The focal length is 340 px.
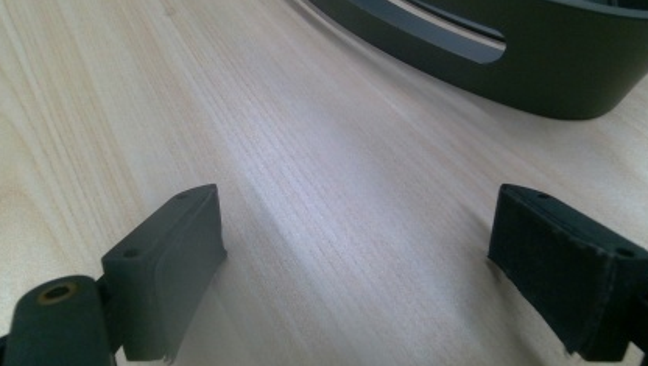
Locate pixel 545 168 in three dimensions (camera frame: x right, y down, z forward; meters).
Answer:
(0.076, -0.005, 0.114)

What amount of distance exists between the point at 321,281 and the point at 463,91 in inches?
3.59

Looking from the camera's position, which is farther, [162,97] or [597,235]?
[162,97]

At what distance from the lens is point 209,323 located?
9.3 centimetres

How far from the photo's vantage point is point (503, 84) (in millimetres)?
121

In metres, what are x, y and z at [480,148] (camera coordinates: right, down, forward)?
(0.055, -0.012, 0.119)

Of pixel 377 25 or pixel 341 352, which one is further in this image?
pixel 377 25

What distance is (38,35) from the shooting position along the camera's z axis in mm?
153

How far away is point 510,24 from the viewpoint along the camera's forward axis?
103 mm

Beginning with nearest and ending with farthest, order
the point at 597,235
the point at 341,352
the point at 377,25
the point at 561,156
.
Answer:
1. the point at 597,235
2. the point at 341,352
3. the point at 561,156
4. the point at 377,25

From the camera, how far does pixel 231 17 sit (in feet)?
0.51

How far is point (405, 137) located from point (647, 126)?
0.09 meters

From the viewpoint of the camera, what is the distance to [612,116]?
0.409 ft

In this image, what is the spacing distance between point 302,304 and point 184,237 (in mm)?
42

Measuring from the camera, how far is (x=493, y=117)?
125 mm

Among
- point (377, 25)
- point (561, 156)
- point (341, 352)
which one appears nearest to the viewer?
point (341, 352)

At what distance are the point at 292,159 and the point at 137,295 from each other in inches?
2.73

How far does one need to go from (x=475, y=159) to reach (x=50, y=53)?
0.18 m

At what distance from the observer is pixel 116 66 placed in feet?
0.47

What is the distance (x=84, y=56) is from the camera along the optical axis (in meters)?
0.14

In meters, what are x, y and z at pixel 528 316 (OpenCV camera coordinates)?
(0.056, 0.037, 0.092)

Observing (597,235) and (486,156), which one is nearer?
(597,235)

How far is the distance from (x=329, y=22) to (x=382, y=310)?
124mm
